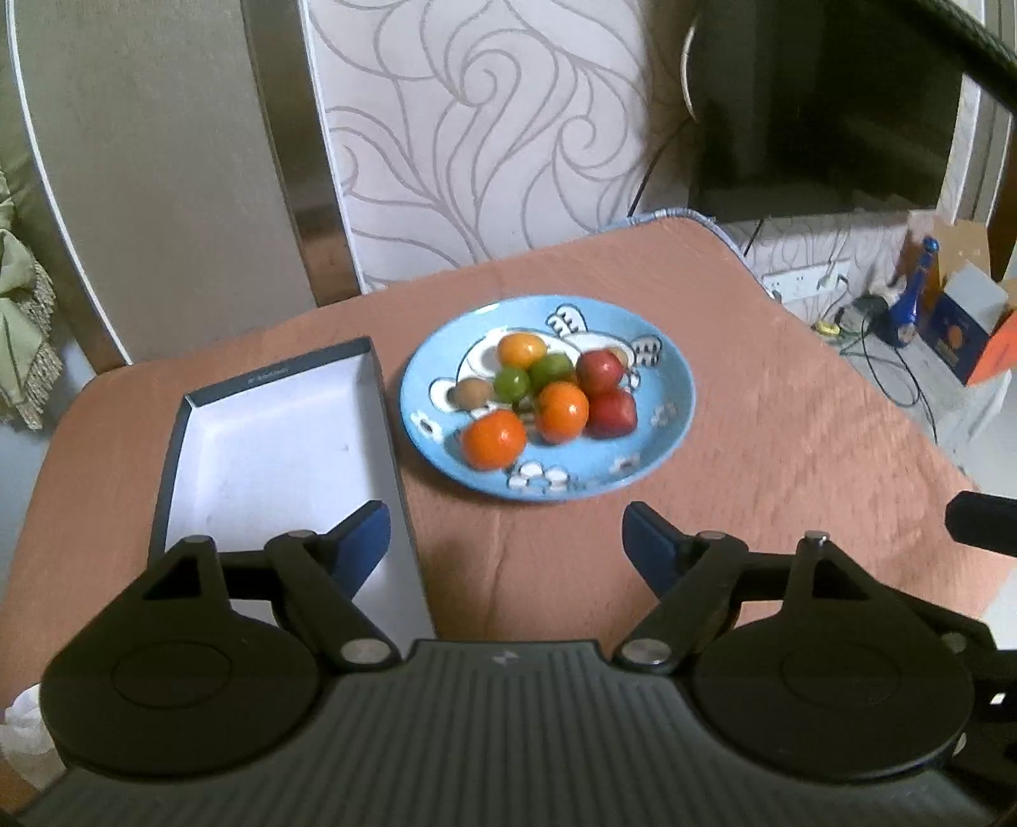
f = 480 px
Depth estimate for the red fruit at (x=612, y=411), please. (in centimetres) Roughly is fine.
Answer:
It's 30 cm away.
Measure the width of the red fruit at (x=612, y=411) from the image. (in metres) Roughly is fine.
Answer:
roughly 0.03 m
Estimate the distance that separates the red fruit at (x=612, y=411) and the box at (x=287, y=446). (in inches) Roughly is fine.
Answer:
Just about 9 in.
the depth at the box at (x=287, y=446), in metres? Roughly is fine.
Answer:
Around 0.34 m.
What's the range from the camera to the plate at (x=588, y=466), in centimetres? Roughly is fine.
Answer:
30 cm or so.
